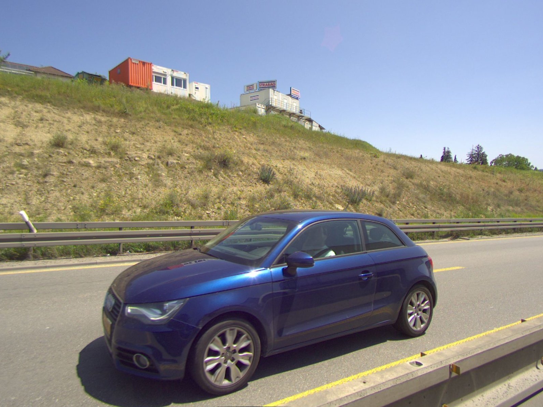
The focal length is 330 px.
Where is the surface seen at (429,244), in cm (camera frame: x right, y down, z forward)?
(196, 49, 428)

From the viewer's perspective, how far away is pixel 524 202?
33.4 m

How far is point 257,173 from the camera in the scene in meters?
19.2

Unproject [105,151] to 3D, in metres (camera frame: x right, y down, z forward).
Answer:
(-8.03, -2.43, 15.73)

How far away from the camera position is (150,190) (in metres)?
14.3

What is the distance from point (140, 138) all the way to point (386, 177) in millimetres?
18098

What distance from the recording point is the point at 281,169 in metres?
20.8

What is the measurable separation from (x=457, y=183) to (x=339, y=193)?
16401mm

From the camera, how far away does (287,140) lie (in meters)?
25.6

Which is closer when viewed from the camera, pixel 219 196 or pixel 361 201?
pixel 219 196

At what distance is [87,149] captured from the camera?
15524mm

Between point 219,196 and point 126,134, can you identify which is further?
point 126,134

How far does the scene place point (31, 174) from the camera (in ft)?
41.3

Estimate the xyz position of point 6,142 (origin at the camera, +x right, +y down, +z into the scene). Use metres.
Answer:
(-11.33, -2.50, 13.70)

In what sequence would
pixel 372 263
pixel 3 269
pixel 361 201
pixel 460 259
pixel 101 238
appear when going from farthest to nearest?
1. pixel 361 201
2. pixel 460 259
3. pixel 101 238
4. pixel 3 269
5. pixel 372 263

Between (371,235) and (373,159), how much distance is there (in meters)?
26.1

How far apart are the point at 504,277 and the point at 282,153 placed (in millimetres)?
16821

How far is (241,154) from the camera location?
20.7 metres

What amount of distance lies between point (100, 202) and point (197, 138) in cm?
875

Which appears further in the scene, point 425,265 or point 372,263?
point 425,265

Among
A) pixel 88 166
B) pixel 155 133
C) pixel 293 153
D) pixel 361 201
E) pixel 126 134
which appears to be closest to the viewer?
pixel 88 166

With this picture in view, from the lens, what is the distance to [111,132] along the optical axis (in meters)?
17.4

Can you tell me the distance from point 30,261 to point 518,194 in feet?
137
